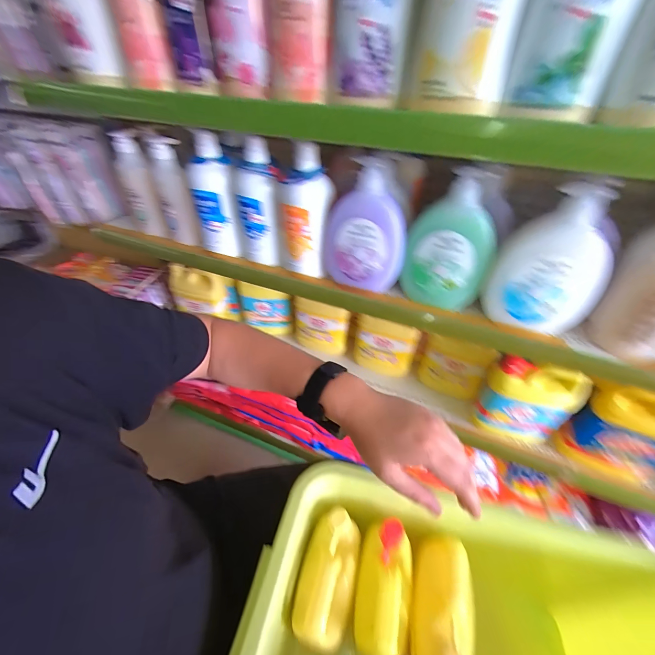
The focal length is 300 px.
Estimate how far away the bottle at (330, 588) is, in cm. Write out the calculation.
Edge pixels: (343, 507), (312, 649)
Real span: about 19.6 cm
Apparent span = sqrt((343 - 312)^2 + (649 - 507)^2) = 145 px
Depth = focal length * real span / apparent span = 300 * 19.6 / 145 = 40.6 cm
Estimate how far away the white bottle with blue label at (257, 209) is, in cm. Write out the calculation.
Edge pixels: (253, 135), (259, 263)
Real span: about 24.0 cm
Apparent span = sqrt((259 - 253)^2 + (263 - 135)^2) = 128 px
Depth = focal length * real span / apparent span = 300 * 24.0 / 128 = 56.2 cm
